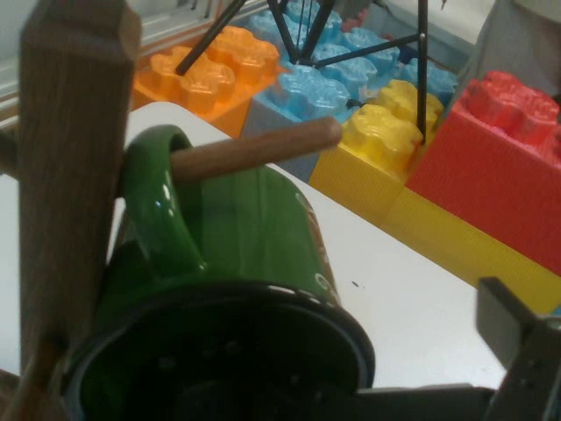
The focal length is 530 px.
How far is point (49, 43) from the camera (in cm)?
11.0
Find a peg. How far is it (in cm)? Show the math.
Location: (255, 151)
Endpoints: (172, 169), (341, 130)
Apparent size = sqrt((341 - 172)**2 + (169 - 130)**2) = 173 px
True size ~ 4.6 cm
Depth = focal length * true size / apparent size = 530 * 4.6 / 173 = 14.1 cm
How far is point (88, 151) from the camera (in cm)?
12.7
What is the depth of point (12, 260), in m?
0.440
